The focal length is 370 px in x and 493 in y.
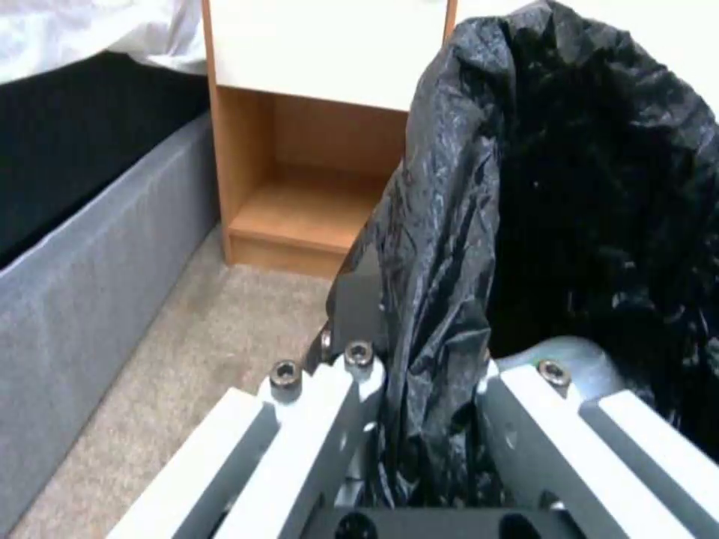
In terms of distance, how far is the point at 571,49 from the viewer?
0.450ft

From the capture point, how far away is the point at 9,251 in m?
0.409

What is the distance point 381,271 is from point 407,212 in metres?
0.016

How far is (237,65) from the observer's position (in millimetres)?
602

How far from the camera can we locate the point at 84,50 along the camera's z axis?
389mm

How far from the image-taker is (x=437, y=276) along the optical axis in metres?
0.102

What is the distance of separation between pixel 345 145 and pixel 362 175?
2.90 inches

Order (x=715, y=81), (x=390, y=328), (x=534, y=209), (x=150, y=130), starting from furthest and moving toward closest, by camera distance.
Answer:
(x=715, y=81) → (x=150, y=130) → (x=534, y=209) → (x=390, y=328)

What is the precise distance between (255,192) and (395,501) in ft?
2.689

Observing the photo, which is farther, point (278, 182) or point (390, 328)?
point (278, 182)

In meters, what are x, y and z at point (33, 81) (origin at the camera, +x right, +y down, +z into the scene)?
(-0.368, -0.158, 0.409)

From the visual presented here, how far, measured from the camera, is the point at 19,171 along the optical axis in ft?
1.338

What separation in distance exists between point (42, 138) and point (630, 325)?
58.4 cm

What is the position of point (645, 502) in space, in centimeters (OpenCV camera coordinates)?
(4.6, 2.8, 5.7)

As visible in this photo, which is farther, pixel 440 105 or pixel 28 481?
pixel 28 481

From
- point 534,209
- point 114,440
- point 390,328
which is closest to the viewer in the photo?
point 390,328

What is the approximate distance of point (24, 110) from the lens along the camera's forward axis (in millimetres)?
404

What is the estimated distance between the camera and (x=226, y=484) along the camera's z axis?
7.0 centimetres

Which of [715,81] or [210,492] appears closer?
[210,492]

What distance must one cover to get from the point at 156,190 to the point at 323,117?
0.448 metres

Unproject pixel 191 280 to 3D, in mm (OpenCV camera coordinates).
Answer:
(-335, 20, 730)

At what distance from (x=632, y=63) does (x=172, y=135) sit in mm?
734

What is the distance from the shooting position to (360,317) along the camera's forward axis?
109 mm
